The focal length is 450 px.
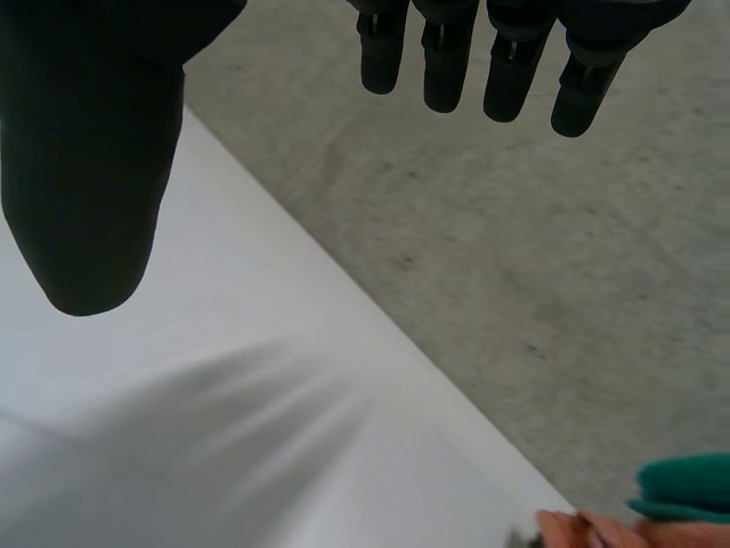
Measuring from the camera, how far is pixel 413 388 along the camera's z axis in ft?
1.583

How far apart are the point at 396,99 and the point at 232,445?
1.774ft

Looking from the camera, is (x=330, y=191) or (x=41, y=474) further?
(x=330, y=191)

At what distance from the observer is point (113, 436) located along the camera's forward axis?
0.182 metres

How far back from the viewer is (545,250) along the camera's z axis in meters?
0.579

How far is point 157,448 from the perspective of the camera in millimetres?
193

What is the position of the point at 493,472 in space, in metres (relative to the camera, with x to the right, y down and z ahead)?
(0.136, 0.207, 0.459)

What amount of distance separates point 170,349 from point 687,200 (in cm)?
58.3

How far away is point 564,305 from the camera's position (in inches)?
22.55

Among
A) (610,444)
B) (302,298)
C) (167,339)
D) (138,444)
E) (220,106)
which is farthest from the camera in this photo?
(220,106)

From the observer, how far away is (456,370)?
2.019 feet

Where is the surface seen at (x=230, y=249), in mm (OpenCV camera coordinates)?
(-119, -19, 412)

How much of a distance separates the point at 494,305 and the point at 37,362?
0.520m

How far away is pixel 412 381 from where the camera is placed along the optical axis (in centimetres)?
49.7

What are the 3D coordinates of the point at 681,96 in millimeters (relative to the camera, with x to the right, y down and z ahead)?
(382, -207, 531)

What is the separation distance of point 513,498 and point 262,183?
54.1cm

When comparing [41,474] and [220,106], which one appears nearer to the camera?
[41,474]

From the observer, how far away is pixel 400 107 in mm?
635

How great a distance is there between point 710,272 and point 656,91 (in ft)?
0.739

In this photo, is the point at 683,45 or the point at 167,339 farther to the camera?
the point at 683,45

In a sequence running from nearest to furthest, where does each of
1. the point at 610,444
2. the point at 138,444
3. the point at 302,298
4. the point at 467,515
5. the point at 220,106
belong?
the point at 138,444 → the point at 467,515 → the point at 302,298 → the point at 610,444 → the point at 220,106

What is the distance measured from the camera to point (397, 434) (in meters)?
0.366

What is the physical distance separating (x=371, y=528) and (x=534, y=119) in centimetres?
52.3
